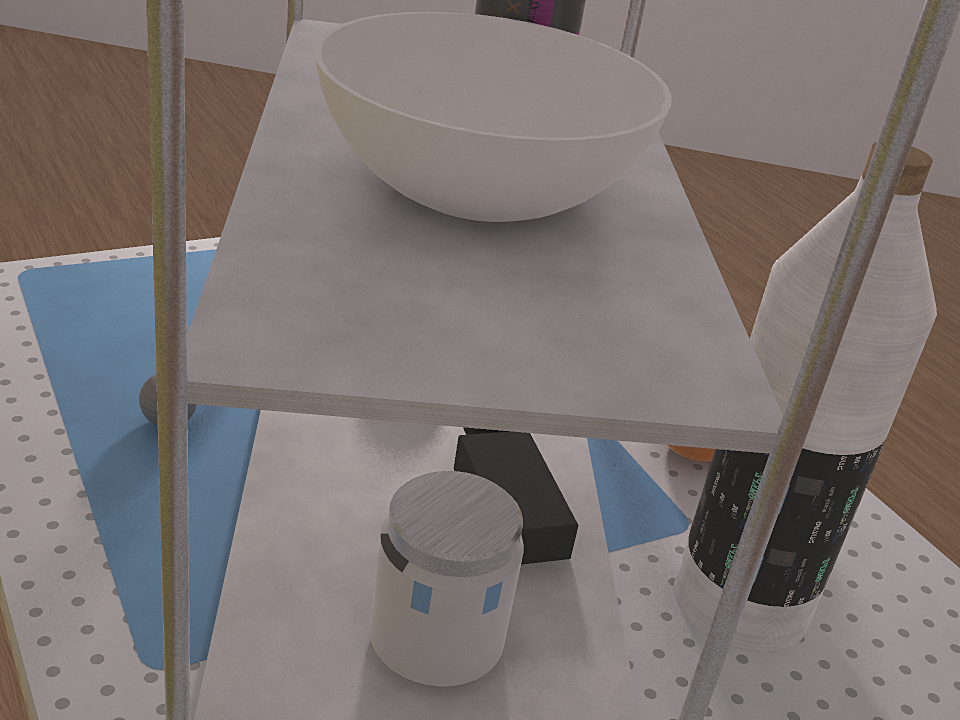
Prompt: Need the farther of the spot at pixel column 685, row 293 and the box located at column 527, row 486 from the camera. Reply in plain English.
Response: the box located at column 527, row 486

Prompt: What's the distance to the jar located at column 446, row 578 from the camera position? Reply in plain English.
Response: The camera is 581 millimeters from the jar located at column 446, row 578.

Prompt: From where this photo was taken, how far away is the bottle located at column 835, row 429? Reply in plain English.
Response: About 602 millimeters.

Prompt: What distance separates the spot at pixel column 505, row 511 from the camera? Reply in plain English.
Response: Around 607 millimeters.

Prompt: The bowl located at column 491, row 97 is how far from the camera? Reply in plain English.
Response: It's about 645 millimeters away.

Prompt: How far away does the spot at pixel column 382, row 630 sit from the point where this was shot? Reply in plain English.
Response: Roughly 619 millimeters.

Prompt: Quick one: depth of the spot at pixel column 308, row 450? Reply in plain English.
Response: The camera is 784 millimeters from the spot at pixel column 308, row 450.

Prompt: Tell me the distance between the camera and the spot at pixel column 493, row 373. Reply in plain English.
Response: Maybe 454 millimeters.

